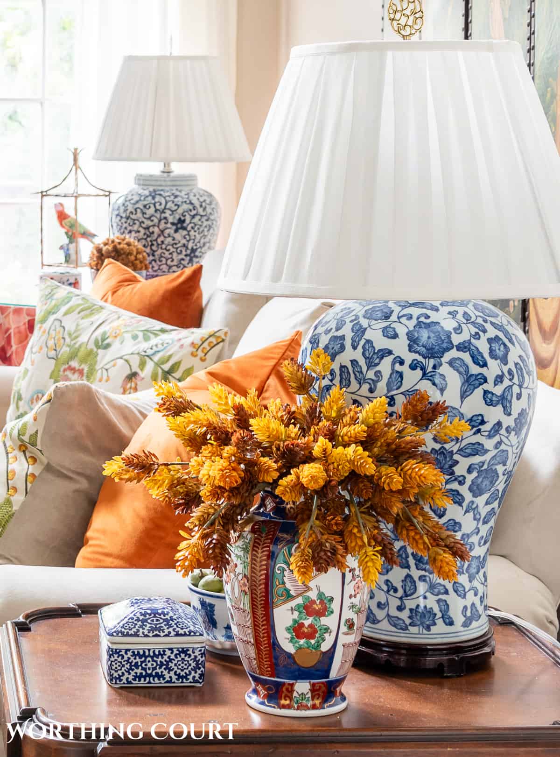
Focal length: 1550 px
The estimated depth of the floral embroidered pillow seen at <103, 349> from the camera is 3.3 m.
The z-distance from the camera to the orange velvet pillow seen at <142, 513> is 2.4 m.
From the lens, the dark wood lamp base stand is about 2.0 m away.
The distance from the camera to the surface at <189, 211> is 4.4 m.
